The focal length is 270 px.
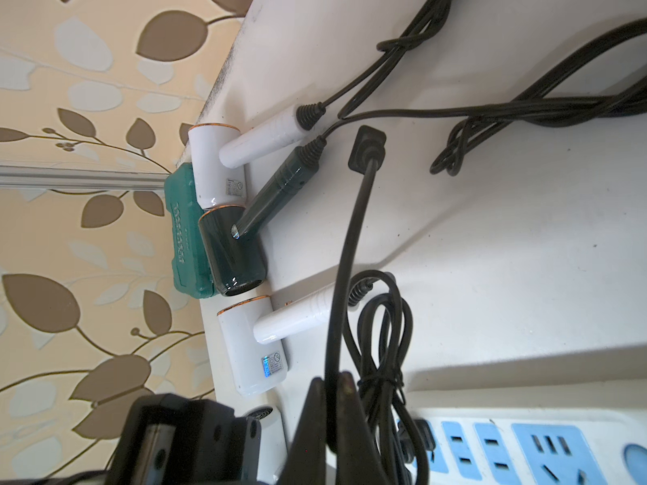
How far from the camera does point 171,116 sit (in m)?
0.542

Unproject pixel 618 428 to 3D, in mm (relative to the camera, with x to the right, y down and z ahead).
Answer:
(138, 81, 126)

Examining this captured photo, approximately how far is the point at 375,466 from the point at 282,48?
0.381 meters

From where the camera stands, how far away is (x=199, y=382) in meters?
0.692

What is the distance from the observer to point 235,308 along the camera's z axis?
1.178 feet

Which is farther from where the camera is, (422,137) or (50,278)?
(50,278)

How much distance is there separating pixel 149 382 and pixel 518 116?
2.578ft

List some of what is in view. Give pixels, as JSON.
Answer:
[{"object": "black cord", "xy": [346, 260]}, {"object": "free plug", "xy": [367, 147]}]

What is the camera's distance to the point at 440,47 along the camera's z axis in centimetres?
19.0

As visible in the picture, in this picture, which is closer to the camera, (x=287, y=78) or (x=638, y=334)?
(x=638, y=334)

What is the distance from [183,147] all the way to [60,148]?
0.222 meters

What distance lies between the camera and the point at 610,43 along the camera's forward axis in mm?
127

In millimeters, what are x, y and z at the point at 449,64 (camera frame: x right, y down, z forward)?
(88, -116, 187)

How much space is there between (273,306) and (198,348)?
0.433m

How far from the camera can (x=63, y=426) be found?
0.528m

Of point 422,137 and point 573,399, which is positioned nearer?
point 573,399

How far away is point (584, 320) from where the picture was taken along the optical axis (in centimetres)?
15.0

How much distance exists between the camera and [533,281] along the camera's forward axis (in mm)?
165
